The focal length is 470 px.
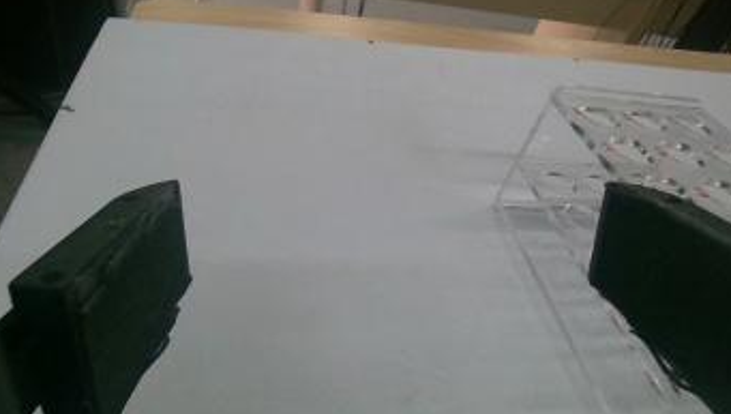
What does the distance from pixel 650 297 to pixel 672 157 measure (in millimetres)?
124

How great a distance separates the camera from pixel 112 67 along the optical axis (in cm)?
28.0

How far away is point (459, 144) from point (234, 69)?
0.515 feet

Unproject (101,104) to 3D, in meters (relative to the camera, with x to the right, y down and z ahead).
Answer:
(-0.149, -0.058, 0.252)

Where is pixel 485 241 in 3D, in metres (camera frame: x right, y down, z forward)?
(0.059, 0.017, 0.234)

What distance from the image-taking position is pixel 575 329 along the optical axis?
0.673ft

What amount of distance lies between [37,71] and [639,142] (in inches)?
55.43

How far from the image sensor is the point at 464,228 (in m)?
0.238

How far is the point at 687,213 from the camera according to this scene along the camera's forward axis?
0.274 ft

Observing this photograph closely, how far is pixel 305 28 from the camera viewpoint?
0.428 meters

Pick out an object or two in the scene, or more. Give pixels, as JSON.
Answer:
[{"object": "clear rack", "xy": [637, 153]}]

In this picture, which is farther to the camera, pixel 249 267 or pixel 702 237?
pixel 249 267

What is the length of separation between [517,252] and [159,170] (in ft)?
0.593

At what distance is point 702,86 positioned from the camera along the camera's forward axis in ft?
1.479

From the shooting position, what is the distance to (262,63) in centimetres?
32.0

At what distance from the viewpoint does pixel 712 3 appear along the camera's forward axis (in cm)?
130.6

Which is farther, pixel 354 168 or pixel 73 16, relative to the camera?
pixel 73 16

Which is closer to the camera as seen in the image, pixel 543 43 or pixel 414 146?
pixel 414 146
